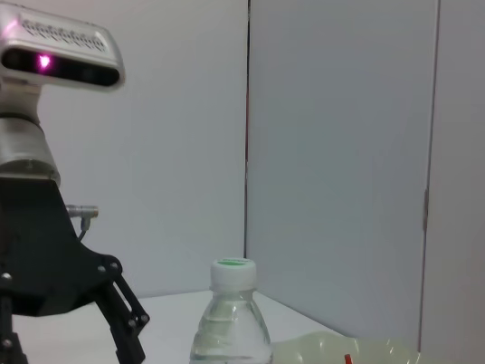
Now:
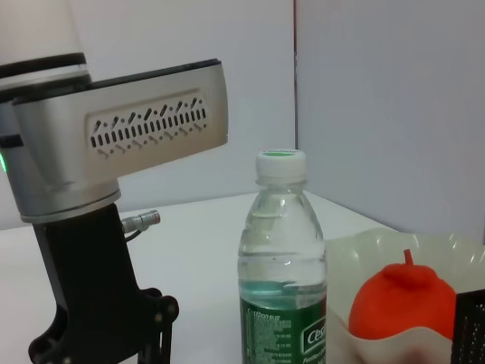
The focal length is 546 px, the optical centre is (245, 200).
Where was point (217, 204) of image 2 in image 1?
[166, 301]
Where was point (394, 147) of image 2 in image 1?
[336, 252]
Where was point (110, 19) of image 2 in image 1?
[74, 121]
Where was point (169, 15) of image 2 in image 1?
[131, 121]
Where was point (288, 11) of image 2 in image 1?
[241, 122]
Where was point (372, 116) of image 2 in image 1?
[316, 222]
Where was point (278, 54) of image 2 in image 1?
[230, 160]
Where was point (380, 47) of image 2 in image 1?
[323, 162]
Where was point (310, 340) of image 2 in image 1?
out of view
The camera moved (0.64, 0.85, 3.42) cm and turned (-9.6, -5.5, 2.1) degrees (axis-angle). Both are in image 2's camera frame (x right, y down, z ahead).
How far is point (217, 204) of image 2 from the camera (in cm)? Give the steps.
Same point in image 1: (166, 301)
Lens distortion: small
Corrected for the turn = (166, 301) rotated by (9.6, 5.5, -2.1) degrees = (222, 210)
Shift in y = 210 - 204 = 6 px, too small to triangulate
Depth ~ 88.5 cm
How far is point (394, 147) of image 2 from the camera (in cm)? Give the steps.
Same point in image 1: (336, 252)
Lens distortion: small
Corrected for the turn = (336, 252) rotated by (9.6, 5.5, -2.1) degrees = (391, 156)
Shift in y = 156 - 147 = 9 px, too small to triangulate
Depth ~ 71.5 cm
